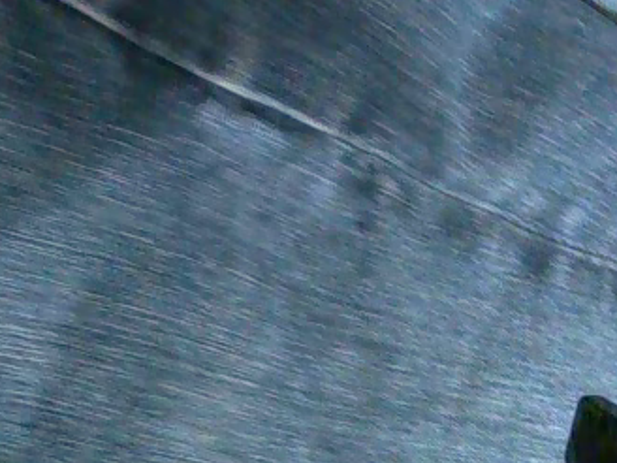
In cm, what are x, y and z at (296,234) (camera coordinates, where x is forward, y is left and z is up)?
(15.0, 0.3, -0.1)

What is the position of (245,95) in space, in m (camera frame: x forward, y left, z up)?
(0.142, 0.015, 0.032)

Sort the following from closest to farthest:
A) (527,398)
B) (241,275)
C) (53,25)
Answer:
(53,25)
(241,275)
(527,398)

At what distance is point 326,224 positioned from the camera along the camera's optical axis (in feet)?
0.498

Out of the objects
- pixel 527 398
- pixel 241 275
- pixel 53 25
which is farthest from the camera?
pixel 527 398

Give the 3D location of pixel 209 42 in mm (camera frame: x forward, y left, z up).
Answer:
(138, 23, 43)

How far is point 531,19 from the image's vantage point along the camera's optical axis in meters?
0.160

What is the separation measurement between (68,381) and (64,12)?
0.083 meters

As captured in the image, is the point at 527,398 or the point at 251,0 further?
the point at 527,398

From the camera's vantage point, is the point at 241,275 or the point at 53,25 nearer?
the point at 53,25

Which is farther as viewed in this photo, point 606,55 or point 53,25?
point 606,55

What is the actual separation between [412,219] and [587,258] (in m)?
0.056

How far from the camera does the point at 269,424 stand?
15.5cm

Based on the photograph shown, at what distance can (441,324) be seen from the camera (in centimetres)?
16.5

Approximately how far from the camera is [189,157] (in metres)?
0.140

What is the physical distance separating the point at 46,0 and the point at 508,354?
146mm

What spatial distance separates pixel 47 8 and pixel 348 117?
0.072 meters

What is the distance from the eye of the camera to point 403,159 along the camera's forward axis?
155 millimetres

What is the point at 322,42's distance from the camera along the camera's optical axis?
0.145 m

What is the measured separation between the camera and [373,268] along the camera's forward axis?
0.515 ft

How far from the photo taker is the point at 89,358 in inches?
5.51

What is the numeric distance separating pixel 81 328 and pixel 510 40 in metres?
0.128

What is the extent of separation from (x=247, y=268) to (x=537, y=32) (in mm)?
97
